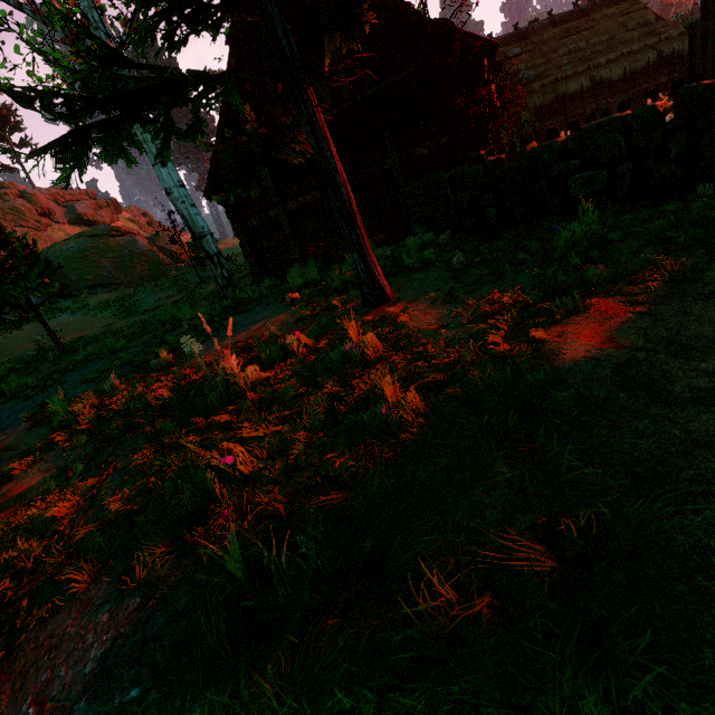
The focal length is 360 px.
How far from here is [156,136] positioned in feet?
13.7

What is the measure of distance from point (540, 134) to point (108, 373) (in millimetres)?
25009

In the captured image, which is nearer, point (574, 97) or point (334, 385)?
point (334, 385)

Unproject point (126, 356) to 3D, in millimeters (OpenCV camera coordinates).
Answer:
(-4621, -11, 7160)

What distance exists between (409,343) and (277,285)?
792cm

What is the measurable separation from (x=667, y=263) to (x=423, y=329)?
6.83ft

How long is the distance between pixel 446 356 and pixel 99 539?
2822 mm

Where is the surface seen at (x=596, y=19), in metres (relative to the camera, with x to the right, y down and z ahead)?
(14.53, -20.59, 21.78)

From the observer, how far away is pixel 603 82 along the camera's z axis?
20312 millimetres

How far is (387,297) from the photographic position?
4945 millimetres

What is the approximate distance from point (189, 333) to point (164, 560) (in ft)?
20.7

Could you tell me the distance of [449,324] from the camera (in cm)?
362

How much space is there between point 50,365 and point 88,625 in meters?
13.0

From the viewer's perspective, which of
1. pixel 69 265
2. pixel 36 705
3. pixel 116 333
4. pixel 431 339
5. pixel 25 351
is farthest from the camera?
pixel 69 265

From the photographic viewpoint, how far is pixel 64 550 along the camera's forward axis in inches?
98.5

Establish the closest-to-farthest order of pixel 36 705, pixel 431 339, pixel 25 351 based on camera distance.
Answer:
pixel 36 705
pixel 431 339
pixel 25 351

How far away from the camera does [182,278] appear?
25.7 metres

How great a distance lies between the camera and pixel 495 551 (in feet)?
4.61

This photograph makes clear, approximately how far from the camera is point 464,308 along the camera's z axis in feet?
12.5

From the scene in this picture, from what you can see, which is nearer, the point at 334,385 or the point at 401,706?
the point at 401,706

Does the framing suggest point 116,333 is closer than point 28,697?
No

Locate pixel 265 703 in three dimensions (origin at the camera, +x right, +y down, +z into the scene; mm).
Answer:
(-321, 1204, 1245)

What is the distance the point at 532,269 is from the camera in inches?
160
